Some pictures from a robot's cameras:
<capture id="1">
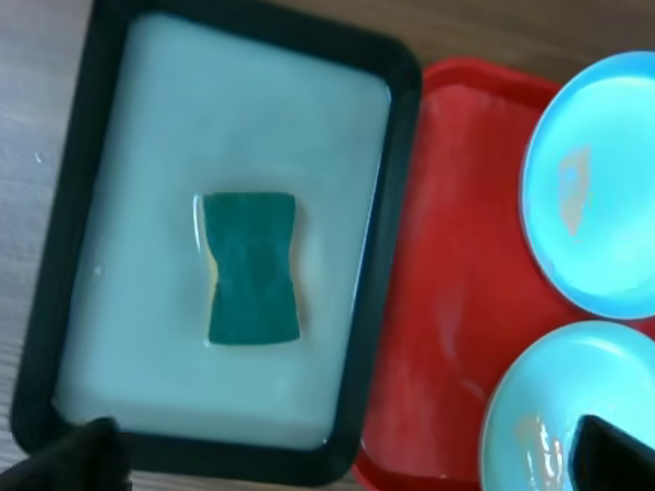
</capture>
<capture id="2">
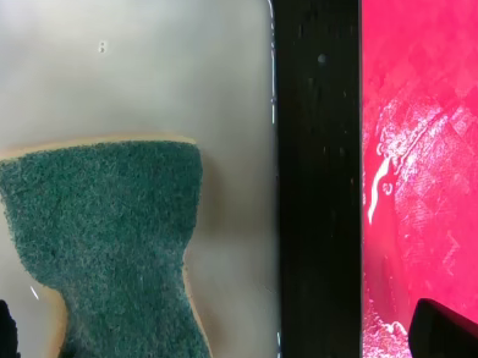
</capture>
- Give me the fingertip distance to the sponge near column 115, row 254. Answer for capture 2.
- 3.3 centimeters
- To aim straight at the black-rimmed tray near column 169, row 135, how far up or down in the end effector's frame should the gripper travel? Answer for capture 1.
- up 1.6 centimeters
